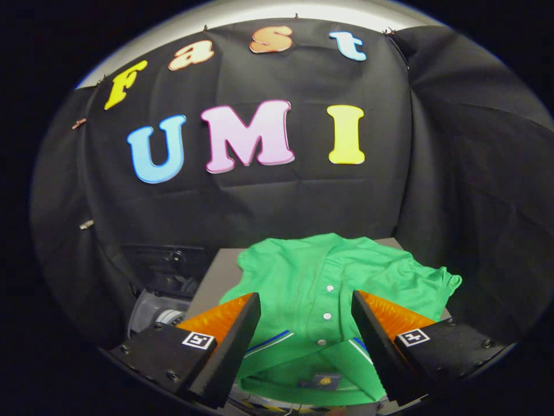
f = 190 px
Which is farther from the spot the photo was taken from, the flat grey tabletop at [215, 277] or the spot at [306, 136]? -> spot at [306, 136]
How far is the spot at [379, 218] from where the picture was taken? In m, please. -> 0.831
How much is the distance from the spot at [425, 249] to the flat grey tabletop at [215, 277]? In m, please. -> 0.874
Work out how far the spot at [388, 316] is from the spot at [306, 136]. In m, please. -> 0.758
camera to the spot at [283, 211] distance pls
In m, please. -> 0.829
